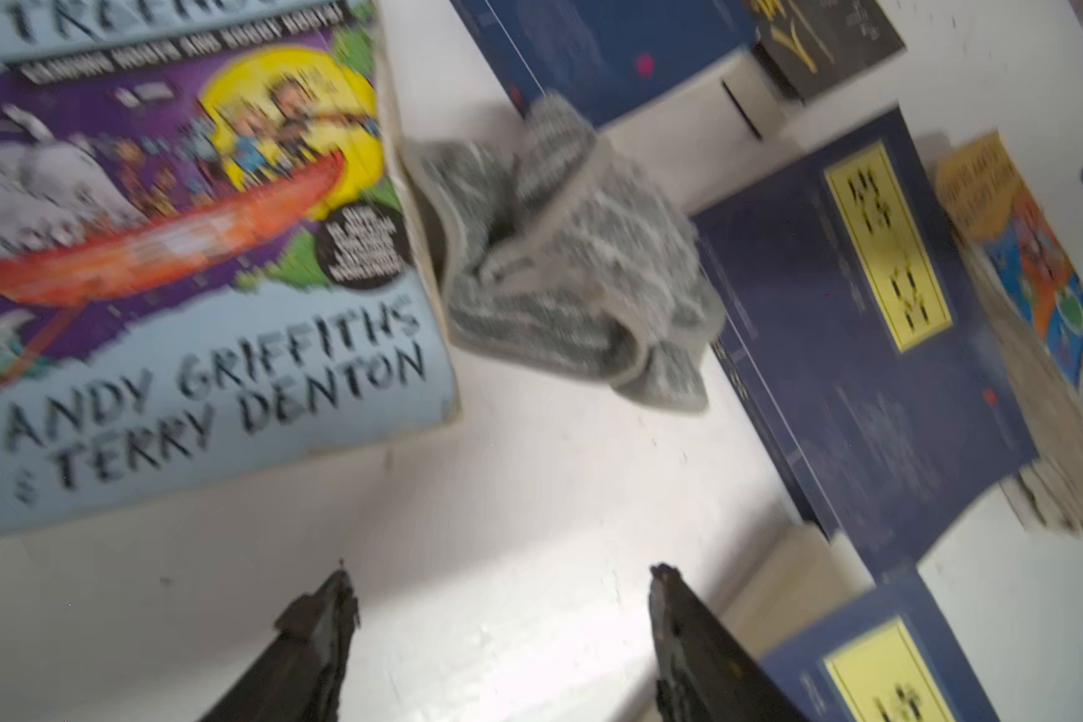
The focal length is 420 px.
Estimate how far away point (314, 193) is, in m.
0.140
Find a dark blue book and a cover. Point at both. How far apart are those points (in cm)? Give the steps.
Dark blue book: at (858, 348), depth ≈ 21.0 cm
Cover: at (201, 330), depth ≈ 12.6 cm
Gap in the image plane ≈ 27.1 cm
Depth gap = 21.0 - 12.6 = 8.4 cm
Distance = √(gap in the image plane² + depth gap²) = √(27.1² + 8.4²) = 28.4 cm
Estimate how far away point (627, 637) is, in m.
0.166
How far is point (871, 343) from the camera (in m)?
0.211
